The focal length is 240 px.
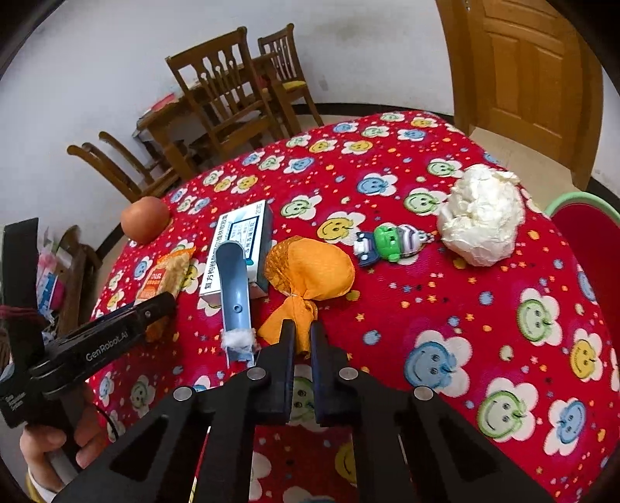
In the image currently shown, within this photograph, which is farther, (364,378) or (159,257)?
(159,257)

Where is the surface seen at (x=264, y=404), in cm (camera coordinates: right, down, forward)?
(-1.3, 4.5, 6.7)

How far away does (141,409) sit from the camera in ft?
0.45

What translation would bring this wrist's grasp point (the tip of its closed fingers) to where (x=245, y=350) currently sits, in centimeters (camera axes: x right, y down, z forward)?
(-3.5, 1.3, 0.1)

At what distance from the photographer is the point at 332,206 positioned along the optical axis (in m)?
0.20

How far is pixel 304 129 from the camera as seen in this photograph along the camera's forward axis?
176.7cm

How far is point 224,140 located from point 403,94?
1.23 meters

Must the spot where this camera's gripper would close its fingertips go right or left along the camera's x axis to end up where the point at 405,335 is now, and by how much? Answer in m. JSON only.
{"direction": "right", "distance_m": 0.054}

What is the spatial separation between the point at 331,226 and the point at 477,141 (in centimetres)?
155.3

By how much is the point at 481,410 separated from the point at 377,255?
0.369ft

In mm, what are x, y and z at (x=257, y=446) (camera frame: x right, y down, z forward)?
(-26, 99, 101)

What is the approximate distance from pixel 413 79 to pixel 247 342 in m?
1.73

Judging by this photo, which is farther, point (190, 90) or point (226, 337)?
point (190, 90)

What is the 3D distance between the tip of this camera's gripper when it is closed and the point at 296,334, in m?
0.01

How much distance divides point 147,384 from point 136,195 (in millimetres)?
1265

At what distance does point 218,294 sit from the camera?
0.524 ft

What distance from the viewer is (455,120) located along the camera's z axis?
1084mm

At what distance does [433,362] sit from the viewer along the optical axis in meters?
0.10

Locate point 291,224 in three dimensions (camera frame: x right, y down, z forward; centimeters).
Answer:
(-1.1, -3.4, 20.2)

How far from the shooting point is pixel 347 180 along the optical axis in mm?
219

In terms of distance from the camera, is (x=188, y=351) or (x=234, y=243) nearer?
(x=234, y=243)

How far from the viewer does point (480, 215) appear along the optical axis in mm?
101

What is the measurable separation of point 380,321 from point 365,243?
52 mm

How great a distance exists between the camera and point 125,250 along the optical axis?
32.4cm

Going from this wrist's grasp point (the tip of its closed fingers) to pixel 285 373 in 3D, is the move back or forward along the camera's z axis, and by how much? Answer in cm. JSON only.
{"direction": "back", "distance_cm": 4.8}

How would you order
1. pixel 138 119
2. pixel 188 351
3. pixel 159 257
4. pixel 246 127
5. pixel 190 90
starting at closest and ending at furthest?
pixel 188 351, pixel 159 257, pixel 190 90, pixel 246 127, pixel 138 119

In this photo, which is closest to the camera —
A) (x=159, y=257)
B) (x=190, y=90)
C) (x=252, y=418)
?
(x=252, y=418)
